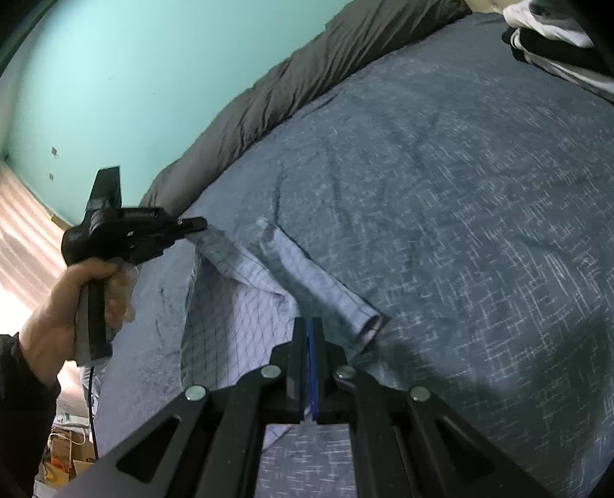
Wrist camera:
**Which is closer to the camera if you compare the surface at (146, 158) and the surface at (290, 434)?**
In this photo, of the surface at (146, 158) and the surface at (290, 434), the one closer to the camera is the surface at (290, 434).

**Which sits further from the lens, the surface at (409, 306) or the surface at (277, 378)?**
Of the surface at (277, 378) and the surface at (409, 306), the more distant from the viewpoint is the surface at (409, 306).

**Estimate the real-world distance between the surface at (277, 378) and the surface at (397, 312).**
The distance separating the surface at (277, 378) and the surface at (397, 312) is roughly 0.108 m.

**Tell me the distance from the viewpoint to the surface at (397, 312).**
By my estimate, the surface at (397, 312) is 0.153 m from the camera.

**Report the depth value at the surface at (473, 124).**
The camera sees the surface at (473, 124) at a depth of 0.182 m.

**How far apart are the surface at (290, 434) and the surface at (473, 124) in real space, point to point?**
As the crow flies, the surface at (290, 434) to the surface at (473, 124) is 0.336 m.

